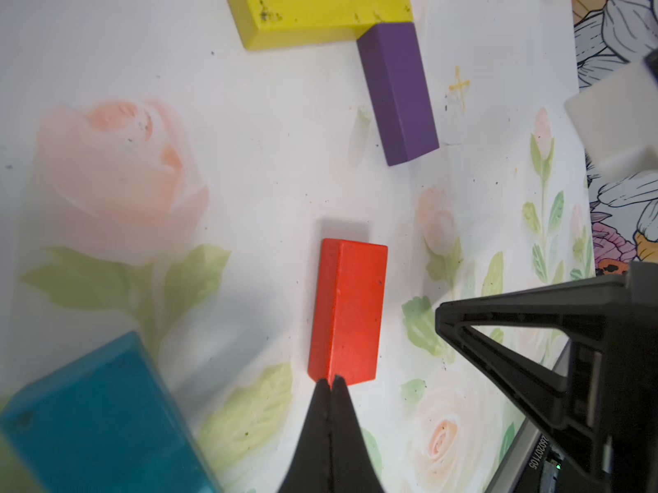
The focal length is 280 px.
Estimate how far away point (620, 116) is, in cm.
9.6
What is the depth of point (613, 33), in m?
0.34
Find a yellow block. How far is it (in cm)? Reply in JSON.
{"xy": [274, 23], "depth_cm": 9.8}
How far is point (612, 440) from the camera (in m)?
0.10
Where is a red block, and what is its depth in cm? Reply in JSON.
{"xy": [351, 276], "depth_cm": 12.1}
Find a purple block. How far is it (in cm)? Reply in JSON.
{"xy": [390, 54], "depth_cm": 12.9}
